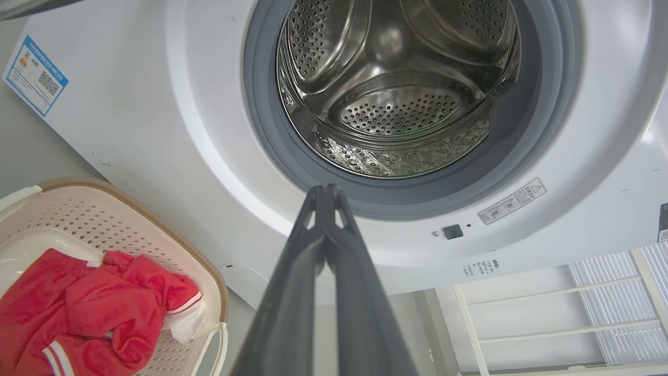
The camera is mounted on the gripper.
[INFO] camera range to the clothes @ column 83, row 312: 31.8 cm
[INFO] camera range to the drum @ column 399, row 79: 64.7 cm
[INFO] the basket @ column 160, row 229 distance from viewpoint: 38.5 cm
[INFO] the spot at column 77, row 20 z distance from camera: 28.2 cm
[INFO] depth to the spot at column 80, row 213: 36.2 cm
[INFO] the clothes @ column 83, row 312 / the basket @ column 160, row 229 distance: 12.6 cm
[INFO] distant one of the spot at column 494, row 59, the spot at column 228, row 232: the spot at column 494, row 59
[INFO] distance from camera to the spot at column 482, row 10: 52.1 cm
